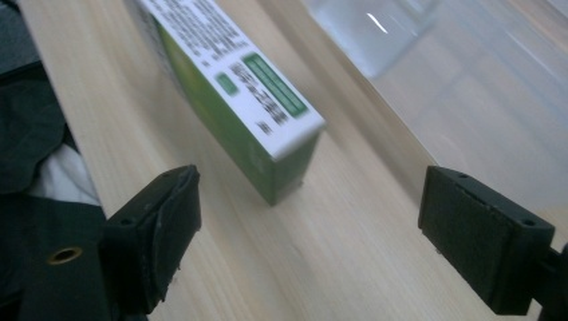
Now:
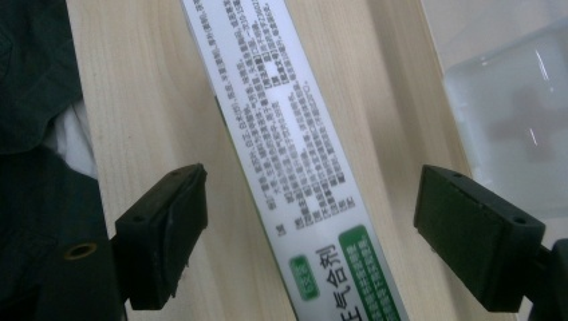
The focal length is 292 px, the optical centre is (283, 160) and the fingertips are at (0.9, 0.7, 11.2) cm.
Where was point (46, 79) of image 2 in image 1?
[28, 138]
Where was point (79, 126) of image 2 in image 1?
[63, 168]
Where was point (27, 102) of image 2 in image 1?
[13, 157]
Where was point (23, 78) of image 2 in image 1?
[8, 142]
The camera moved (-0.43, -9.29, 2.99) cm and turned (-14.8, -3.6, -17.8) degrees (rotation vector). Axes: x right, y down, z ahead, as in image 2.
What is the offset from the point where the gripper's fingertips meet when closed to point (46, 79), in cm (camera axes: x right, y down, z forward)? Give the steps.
Match in image 1: (28, 138)
Lens distortion: small
Corrected for the turn = (28, 138) rotated by (14.8, 3.6, 17.8) degrees = (69, -16)
Shift in y = -16 - 79 = -95 px
Pixels from centre = -16 - 160 = -176 px
Depth = (focal length * move down - pixels from centre * move ahead) / shift = (292 * (-9.29) - (-176) * 2.99) / (-95) = (-2712.68 - (-526.24)) / (-95) = -2186.44 / (-95) = 23.0 cm
Right of the camera ~ -18.9 cm
Down from the camera ~ -6.4 cm
Offset = (right, down, depth) - fingertips = (-18.9, -6.4, 23.0) - (0.9, 0.7, 11.2) = (-19.8, -7.1, 11.8) cm
Would closing now pinch that exact spot? no
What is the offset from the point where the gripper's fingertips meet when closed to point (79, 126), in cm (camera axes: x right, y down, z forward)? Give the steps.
Match in image 1: (63, 168)
Lens distortion: small
Corrected for the turn = (63, 168) rotated by (14.8, 3.6, 17.8) degrees = (99, 27)
Shift in y = 27 - 126 = -99 px
Pixels from centre = 27 - 160 = -133 px
Depth = (focal length * move down - pixels from centre * move ahead) / shift = (292 * (-9.29) - (-133) * 2.99) / (-99) = (-2712.68 - (-397.67)) / (-99) = -2315.01 / (-99) = 23.4 cm
Right of the camera = (x - centre x) * depth / focal length = (79 - 283) * 23.4 / 292 = -16.3 cm
Down from the camera = (y - centre y) * depth / focal length = (126 - 160) * 23.4 / 292 = -2.7 cm
Offset = (right, down, depth) - fingertips = (-16.3, -2.7, 23.4) - (0.9, 0.7, 11.2) = (-17.2, -3.4, 12.2) cm
Would closing now pinch that exact spot? no
